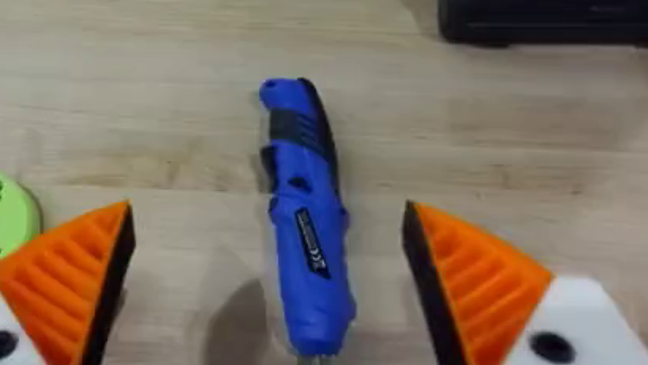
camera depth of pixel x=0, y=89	446 mm
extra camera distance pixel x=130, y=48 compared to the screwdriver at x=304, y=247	84 mm
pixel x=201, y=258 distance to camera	418 mm
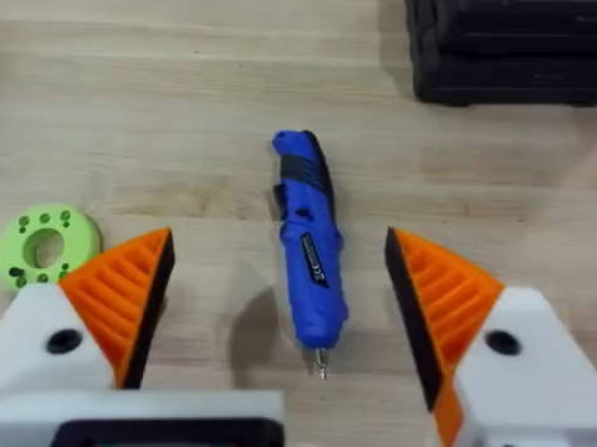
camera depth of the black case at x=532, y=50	420 mm
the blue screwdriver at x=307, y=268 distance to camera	384 mm
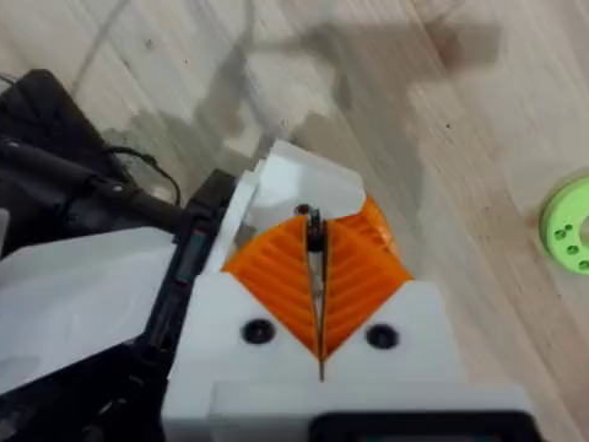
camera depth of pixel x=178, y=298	230 mm
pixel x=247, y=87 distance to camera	385 mm
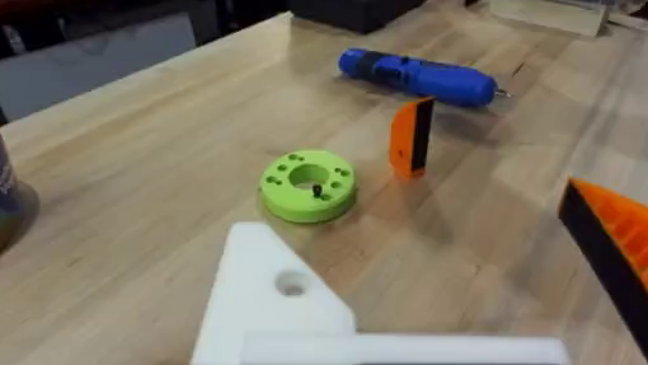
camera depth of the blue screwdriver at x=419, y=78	559 mm
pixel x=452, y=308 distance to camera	339 mm
